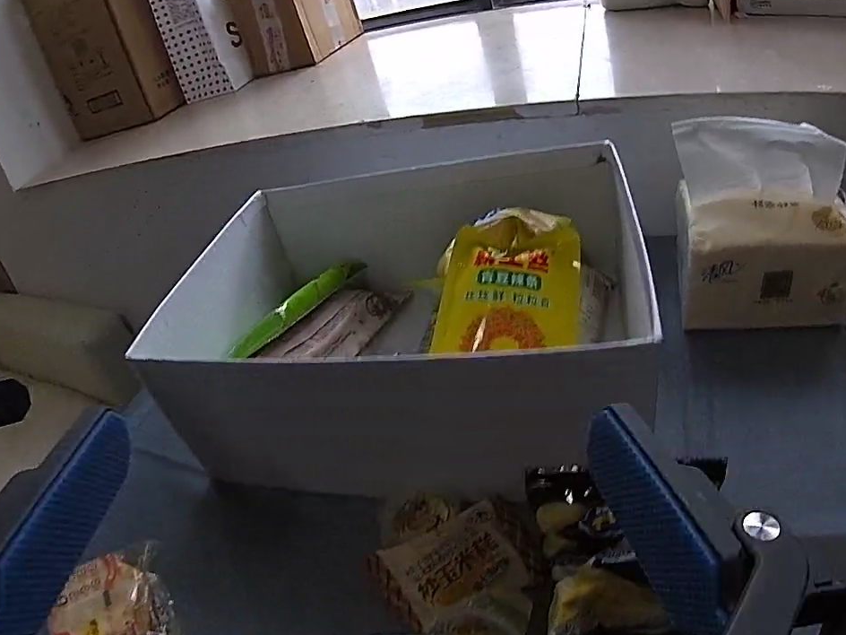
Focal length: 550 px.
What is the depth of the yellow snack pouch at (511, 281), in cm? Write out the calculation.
Real size ≈ 8.2 cm
Endpoints: (442, 280), (580, 283)
Size in pixels = √((580 - 442)² + (283 - 280)²) = 138 px
Distance from the camera = focal length × real size / size in pixels = 550 × 8.2 / 138 = 32.7 cm
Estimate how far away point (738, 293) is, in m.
0.302
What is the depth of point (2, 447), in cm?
85.5
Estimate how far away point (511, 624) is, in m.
0.190
